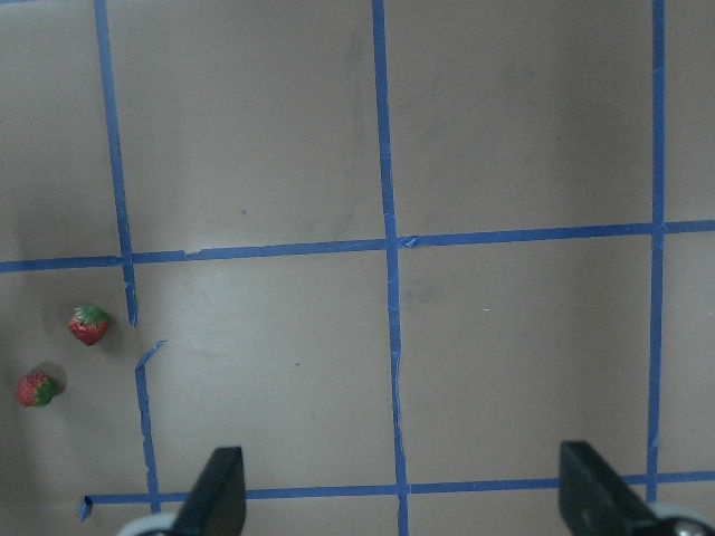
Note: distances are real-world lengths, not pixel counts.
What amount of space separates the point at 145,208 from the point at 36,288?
129 mm

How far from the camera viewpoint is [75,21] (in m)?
0.443

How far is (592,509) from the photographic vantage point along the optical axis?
125 mm

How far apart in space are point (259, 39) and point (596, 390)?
0.428 m

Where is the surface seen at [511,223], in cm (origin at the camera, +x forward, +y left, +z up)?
(45.3, -13.3, 4.0)

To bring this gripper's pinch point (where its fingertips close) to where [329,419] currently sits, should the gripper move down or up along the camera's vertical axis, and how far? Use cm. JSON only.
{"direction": "down", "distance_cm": 8.1}

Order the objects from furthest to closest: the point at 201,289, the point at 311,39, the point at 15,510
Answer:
the point at 15,510 → the point at 201,289 → the point at 311,39

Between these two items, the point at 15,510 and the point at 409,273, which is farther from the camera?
the point at 15,510

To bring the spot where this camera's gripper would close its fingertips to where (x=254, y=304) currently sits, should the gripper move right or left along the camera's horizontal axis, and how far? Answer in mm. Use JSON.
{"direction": "left", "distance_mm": 107}

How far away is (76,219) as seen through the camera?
464mm

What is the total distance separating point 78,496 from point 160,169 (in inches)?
12.81

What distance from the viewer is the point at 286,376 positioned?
47.8cm

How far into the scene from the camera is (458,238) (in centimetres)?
45.6

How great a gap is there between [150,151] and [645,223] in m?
0.436

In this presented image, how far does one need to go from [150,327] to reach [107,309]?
0.138ft

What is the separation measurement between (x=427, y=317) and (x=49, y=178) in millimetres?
359

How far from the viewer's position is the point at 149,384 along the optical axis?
48.2 cm

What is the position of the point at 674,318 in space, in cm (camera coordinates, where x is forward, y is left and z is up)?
(45.9, -28.0, -4.4)

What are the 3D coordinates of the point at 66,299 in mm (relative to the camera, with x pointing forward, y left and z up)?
(474, 268, -28)

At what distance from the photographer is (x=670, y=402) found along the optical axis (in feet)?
1.538

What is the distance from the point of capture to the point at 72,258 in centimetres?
46.9

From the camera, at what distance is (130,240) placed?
0.465m

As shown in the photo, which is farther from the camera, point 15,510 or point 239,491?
point 15,510

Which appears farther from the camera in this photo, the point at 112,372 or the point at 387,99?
the point at 112,372

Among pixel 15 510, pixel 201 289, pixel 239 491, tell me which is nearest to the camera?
pixel 239 491

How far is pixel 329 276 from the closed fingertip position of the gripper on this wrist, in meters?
0.311

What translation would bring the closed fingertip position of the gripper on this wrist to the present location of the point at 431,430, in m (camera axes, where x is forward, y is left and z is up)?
(0.320, -0.055, -0.091)
